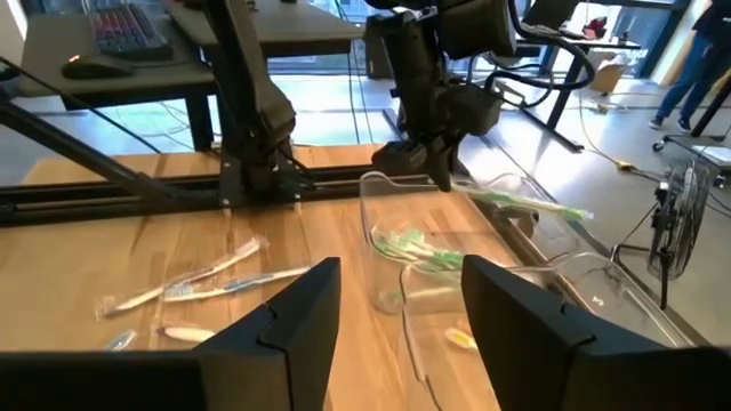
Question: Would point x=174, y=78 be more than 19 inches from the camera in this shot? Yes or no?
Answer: yes

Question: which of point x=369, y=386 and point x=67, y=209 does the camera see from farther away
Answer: point x=67, y=209

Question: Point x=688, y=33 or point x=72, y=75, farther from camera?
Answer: point x=688, y=33

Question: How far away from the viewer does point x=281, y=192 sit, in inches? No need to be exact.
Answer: 23 inches

